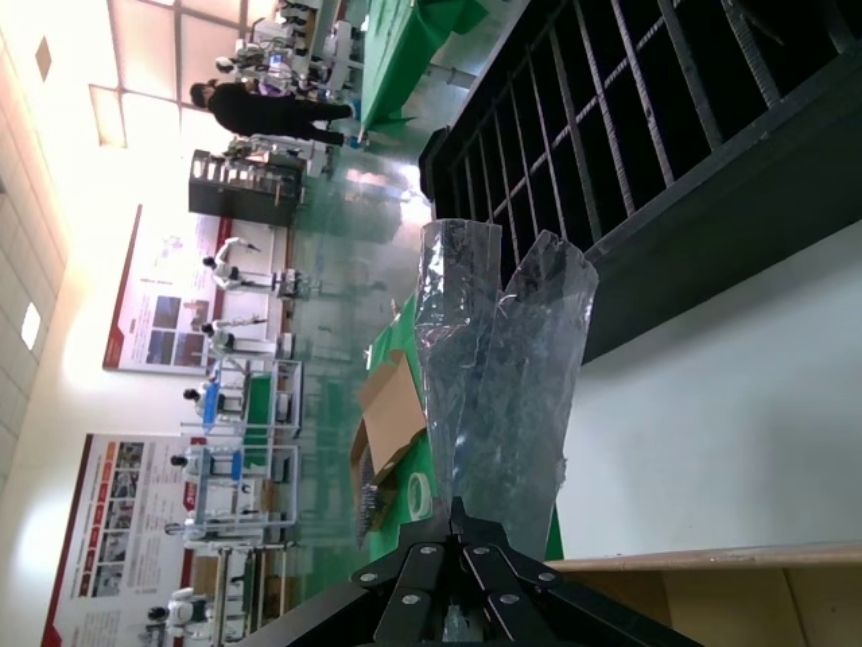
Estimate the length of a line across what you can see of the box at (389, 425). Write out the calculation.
True size ≈ 31.7 cm
Opposite edges: (381, 487), (400, 351)
Size in pixels = √((400 − 381)² + (487 − 351)²) = 137 px
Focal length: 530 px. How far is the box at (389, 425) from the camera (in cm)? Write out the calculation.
Depth = focal length × true size / size in pixels = 530 × 31.7 / 137 = 122.6 cm
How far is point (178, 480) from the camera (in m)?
6.90
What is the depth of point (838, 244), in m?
0.38
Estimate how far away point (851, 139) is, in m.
0.29
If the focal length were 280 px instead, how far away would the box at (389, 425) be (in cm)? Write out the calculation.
Depth = focal length × true size / size in pixels = 280 × 31.7 / 137 = 64.8 cm
